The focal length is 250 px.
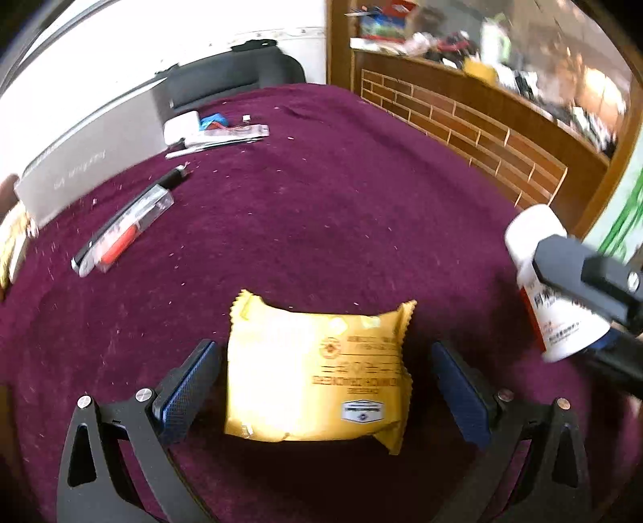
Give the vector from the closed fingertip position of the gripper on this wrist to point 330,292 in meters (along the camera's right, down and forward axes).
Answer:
(0.004, -0.024, 0.001)

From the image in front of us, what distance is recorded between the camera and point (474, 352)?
0.108m

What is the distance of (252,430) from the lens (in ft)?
0.266

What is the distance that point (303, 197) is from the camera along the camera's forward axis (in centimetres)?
18.0

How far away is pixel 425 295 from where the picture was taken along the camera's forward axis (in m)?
0.130

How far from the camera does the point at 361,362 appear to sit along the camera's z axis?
8.9 cm

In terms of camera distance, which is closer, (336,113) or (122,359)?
(122,359)

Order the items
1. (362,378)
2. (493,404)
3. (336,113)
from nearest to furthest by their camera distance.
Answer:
(493,404)
(362,378)
(336,113)

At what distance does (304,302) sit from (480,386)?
9.3cm

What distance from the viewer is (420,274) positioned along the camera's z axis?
138 millimetres

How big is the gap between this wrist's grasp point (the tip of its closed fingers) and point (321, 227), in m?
0.071

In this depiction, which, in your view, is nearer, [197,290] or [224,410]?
[224,410]

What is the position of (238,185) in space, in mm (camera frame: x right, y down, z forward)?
(-72, -74, 193)

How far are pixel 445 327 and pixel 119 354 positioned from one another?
0.190 m

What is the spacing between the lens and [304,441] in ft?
0.286

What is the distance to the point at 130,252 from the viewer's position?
151mm

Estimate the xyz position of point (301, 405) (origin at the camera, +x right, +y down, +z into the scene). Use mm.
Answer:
(-8, 50, 82)

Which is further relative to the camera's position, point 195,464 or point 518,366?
point 518,366

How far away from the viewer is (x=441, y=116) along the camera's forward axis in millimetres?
624

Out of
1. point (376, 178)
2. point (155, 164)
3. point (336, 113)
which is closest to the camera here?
point (376, 178)

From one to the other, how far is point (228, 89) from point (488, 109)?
1162 mm

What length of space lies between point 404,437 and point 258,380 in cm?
6.8

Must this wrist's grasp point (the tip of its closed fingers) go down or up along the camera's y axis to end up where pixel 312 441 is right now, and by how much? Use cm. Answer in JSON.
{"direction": "down", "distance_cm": 3.8}

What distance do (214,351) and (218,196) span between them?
0.442 feet

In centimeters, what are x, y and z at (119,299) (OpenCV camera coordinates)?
(-14.0, 1.9, 12.7)

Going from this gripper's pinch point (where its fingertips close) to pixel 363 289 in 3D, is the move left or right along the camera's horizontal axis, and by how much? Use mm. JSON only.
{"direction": "right", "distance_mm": 22}

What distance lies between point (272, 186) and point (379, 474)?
203 mm
